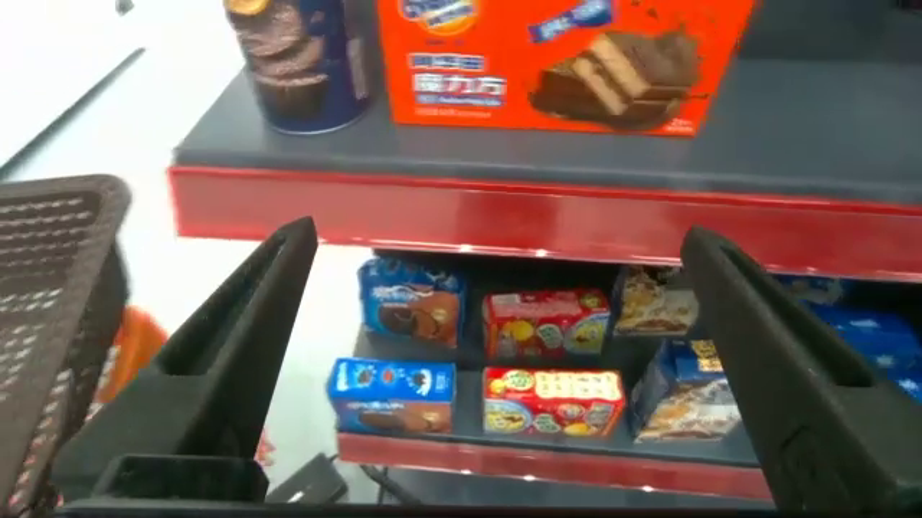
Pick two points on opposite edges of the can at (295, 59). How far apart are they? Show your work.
True size ≈ 6.2 cm
Edges: (249, 76), (360, 36)
Size in the image = √((360 - 249)² + (76 - 36)²) = 118 px
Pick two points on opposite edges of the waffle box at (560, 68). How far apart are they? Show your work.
True size ≈ 16.7 cm
Edges: (386, 68), (725, 68)
Size in the image = 725 - 386 = 339 px
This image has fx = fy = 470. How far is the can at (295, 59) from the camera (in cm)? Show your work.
Depth = focal length · true size / size in the image = 470 · 6.2 / 118 = 24.7 cm
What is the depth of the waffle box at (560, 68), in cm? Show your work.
Depth = focal length · true size / size in the image = 470 · 16.7 / 339 = 23.2 cm
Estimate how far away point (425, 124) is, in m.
0.268
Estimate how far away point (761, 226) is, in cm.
23.7
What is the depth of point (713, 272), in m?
0.111
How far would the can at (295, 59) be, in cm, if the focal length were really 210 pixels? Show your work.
Depth = focal length · true size / size in the image = 210 · 6.2 / 118 = 11.0 cm
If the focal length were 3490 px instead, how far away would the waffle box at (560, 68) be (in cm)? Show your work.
Depth = focal length · true size / size in the image = 3490 · 16.7 / 339 = 171.9 cm
